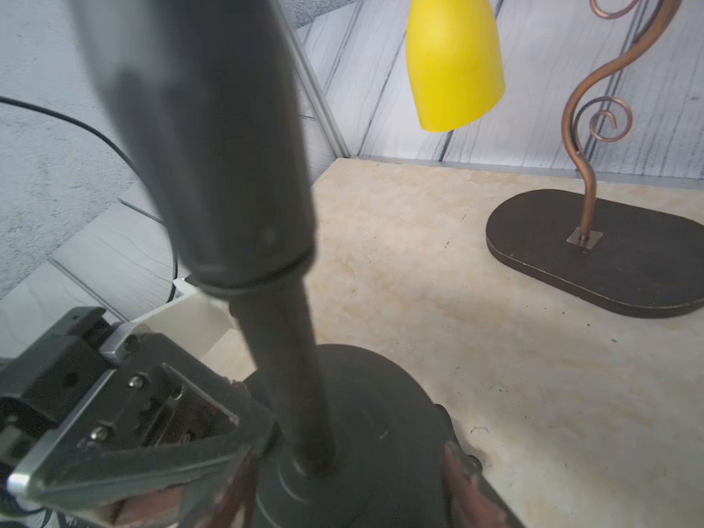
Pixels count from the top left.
Prompt: Would the gripper have to move left or right to meet the base disc @ (655,268)? Answer in a sentence.
Response: For alignment with the base disc @ (655,268), the direction of travel is right.

Prompt: Tell me how much farther the gripper must advance to line up with the base disc @ (655,268). Roughly is fine. Answer in a sentence.
Response: In the pointing direction, the distance still to close between the jaws and the base disc @ (655,268) is 198 mm.

